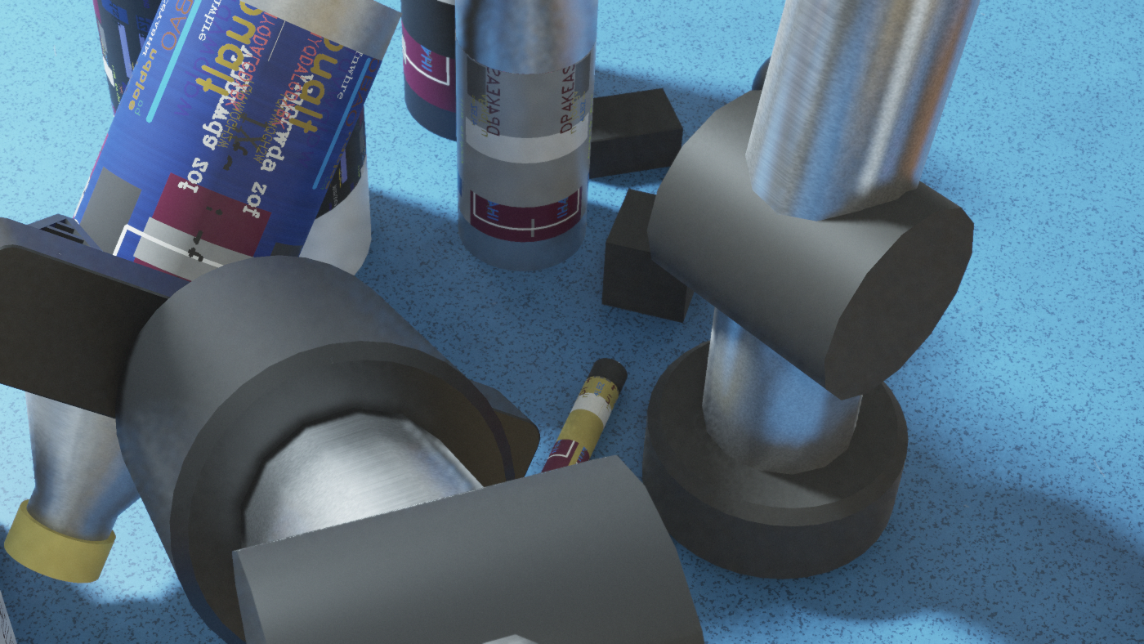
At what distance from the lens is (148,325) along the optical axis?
1.334 ft

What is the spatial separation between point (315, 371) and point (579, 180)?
323mm

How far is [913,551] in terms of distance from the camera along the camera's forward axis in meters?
0.593

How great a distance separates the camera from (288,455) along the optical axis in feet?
1.138

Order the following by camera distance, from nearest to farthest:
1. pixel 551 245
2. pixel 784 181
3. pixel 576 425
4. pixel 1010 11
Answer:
pixel 784 181, pixel 576 425, pixel 551 245, pixel 1010 11

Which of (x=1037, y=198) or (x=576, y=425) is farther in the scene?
(x=1037, y=198)

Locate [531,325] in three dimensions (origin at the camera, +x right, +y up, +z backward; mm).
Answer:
(-15, -1, -660)

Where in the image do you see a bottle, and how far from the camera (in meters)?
(196, 203), 0.499 meters

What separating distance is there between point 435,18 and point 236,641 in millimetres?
379

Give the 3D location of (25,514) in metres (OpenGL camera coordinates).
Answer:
(-0.162, -0.057, -0.533)

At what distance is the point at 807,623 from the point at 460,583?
311 millimetres

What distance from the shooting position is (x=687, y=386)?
0.593 metres

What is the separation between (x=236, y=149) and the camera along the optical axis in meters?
0.498

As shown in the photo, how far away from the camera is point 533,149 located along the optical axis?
0.639 metres

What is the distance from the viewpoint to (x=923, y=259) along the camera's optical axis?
508mm

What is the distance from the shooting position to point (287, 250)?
0.521 metres

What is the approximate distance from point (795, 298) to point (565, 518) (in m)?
0.223

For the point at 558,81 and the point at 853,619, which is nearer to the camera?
the point at 853,619
